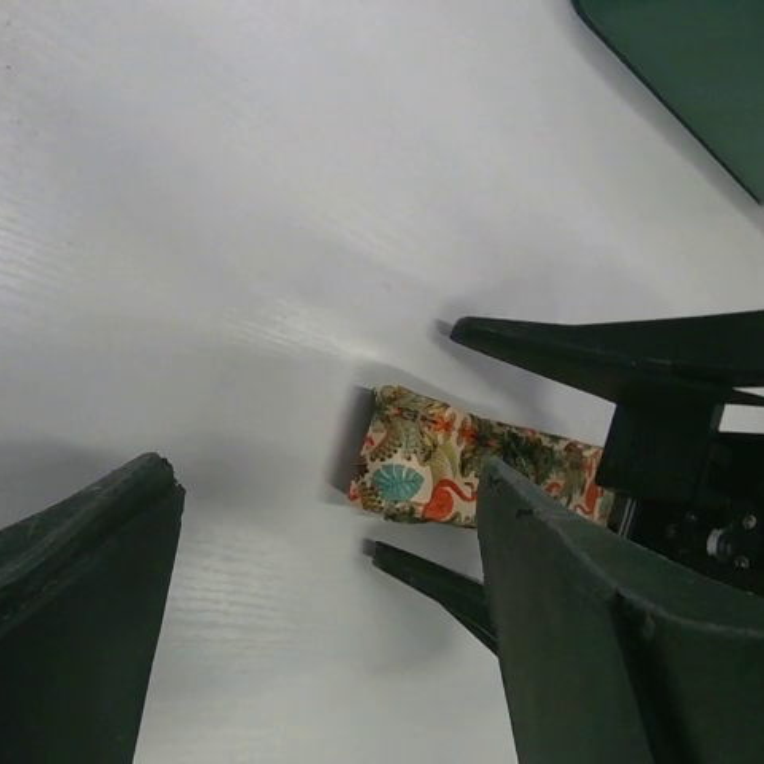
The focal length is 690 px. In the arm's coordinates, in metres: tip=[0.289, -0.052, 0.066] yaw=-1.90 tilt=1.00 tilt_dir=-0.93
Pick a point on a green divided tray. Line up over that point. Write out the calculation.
Green divided tray: at (747, 64)
Spot straight below the gripper: (192, 429)
Gap right in the picture ≈ 0.238 m
Gap up in the picture ≈ 0.138 m
Picture right, in the arm's axes = (cos(yaw), sin(yaw)) = (cos(-1.90), sin(-1.90)) = (-0.323, -0.946)
Picture up, in the arm's axes = (-sin(yaw), cos(yaw)) = (0.946, -0.323)
Move = gap right · picture right + gap up · picture up = 0.238 · (-0.323, -0.946) + 0.138 · (0.946, -0.323) = (0.054, -0.270) m
Goal = tip + move = (0.289, -0.052) + (0.054, -0.270) = (0.343, -0.322) m
Distance to move = √(0.054² + (-0.270)²) = 0.275 m
Lined up to begin with (within 0.02 m)? 0.275 ≥ 0.02, so no
